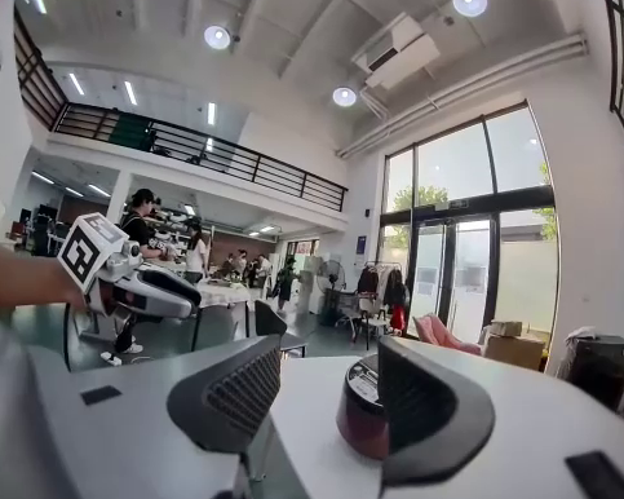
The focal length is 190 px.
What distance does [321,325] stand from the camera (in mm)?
4294

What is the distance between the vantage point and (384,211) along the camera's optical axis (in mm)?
4586

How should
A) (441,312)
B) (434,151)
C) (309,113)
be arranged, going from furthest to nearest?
1. (309,113)
2. (434,151)
3. (441,312)

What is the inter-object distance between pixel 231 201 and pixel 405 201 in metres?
4.02

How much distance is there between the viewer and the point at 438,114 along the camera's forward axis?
3.13 m

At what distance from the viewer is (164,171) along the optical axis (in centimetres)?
328.0

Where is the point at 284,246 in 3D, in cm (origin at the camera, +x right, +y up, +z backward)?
(-95.9, 11.4, -686.9)

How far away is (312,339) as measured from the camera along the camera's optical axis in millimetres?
3326

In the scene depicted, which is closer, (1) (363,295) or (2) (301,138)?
(1) (363,295)

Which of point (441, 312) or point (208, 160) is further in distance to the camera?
point (208, 160)

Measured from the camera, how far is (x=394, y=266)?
371.5 cm

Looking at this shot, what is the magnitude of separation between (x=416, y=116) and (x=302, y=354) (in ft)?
16.01

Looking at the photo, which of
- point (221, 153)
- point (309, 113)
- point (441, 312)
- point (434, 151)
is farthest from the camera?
point (309, 113)

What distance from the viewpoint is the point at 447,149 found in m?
3.29

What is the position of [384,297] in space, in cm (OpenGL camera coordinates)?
(137.4, -93.7, -353.5)

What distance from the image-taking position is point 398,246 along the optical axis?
407.5 centimetres

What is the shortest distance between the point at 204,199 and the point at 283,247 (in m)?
3.02

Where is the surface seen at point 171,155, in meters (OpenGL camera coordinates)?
(-3.111, 2.006, -3.552)

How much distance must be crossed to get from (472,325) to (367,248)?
2700mm

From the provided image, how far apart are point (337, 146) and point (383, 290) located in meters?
4.49

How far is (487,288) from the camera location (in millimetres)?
2333

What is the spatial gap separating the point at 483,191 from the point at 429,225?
1202mm
